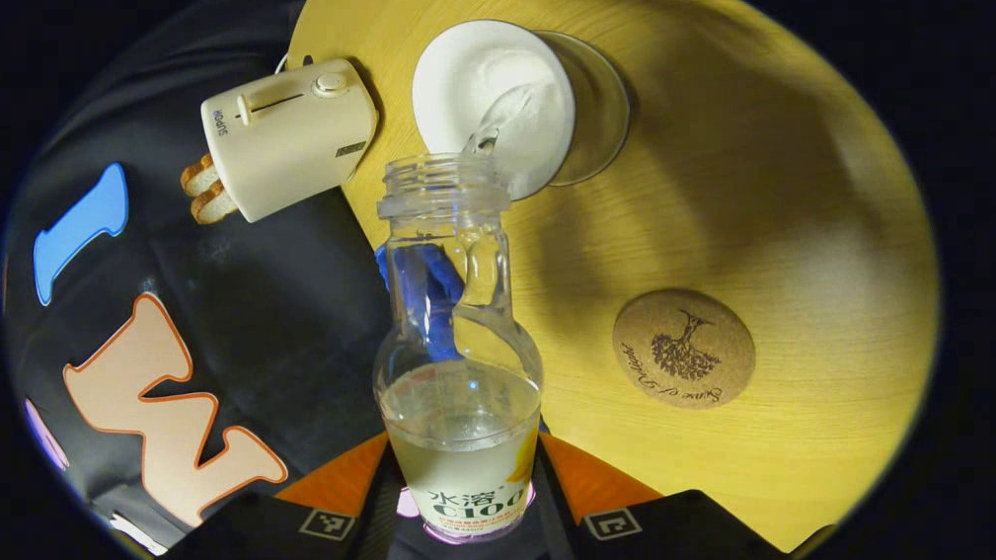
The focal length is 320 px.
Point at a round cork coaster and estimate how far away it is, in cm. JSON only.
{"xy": [681, 337], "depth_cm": 14.6}
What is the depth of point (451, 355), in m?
0.088
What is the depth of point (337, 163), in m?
0.278
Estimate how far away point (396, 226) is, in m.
0.085
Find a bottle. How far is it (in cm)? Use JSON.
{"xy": [457, 373], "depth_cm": 8.8}
